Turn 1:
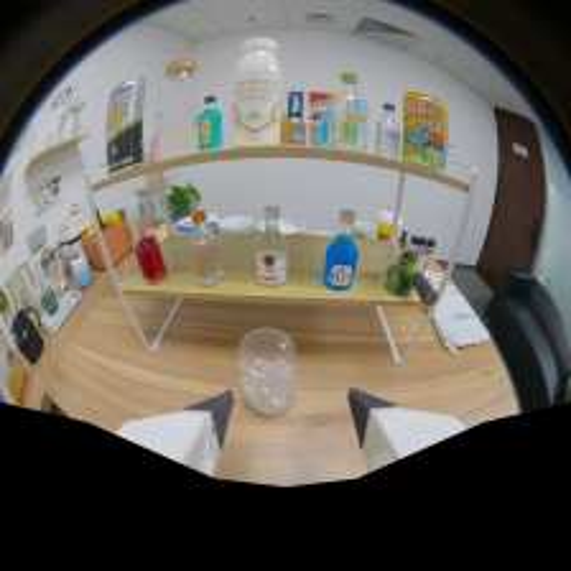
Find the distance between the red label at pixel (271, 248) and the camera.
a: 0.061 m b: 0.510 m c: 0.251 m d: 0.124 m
c
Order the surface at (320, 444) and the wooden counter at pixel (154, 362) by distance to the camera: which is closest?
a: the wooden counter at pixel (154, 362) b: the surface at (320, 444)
b
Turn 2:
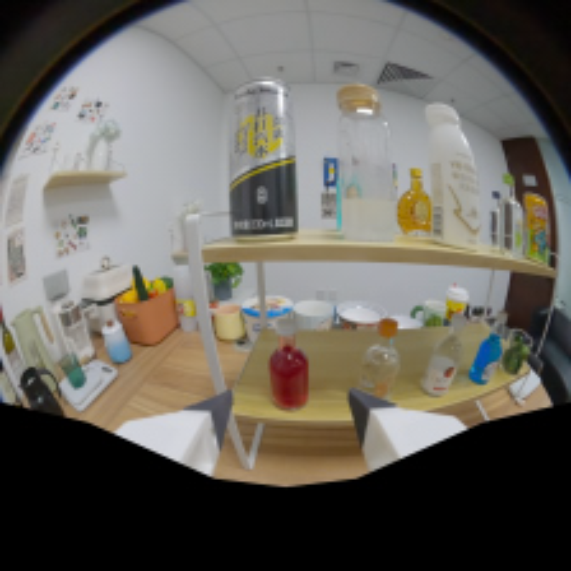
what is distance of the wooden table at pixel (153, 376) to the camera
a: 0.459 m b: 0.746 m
a
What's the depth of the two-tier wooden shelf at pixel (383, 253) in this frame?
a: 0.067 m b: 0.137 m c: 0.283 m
b
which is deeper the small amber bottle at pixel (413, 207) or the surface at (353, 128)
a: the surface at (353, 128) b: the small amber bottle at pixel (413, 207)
b
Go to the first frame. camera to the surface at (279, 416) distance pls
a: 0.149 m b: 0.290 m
b
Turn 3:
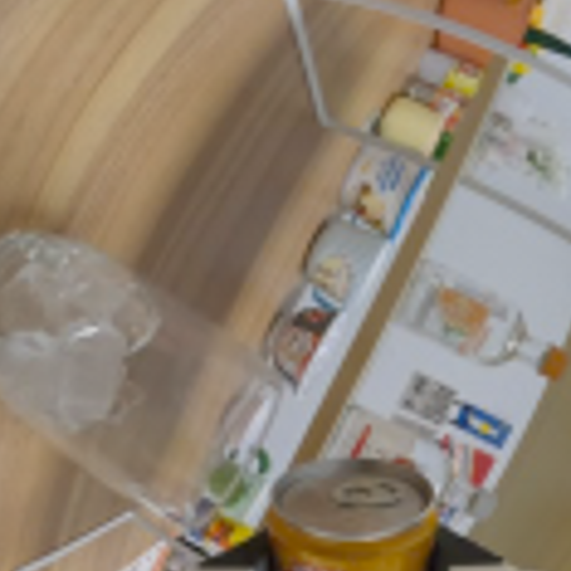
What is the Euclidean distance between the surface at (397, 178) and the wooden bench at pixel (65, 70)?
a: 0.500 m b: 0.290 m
a
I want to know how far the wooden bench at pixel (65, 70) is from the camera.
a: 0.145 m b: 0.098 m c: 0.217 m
a
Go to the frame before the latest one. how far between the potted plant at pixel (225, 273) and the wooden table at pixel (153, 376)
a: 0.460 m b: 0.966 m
b
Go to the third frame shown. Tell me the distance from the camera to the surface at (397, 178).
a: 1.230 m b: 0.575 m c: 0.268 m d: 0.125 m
b
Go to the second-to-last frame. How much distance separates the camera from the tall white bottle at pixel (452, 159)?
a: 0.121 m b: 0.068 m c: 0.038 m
a
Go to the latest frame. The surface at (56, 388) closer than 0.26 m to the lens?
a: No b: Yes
b
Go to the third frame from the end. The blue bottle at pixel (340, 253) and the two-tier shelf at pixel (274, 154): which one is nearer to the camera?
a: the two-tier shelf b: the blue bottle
a
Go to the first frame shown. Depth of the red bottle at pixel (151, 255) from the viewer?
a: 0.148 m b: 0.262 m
b
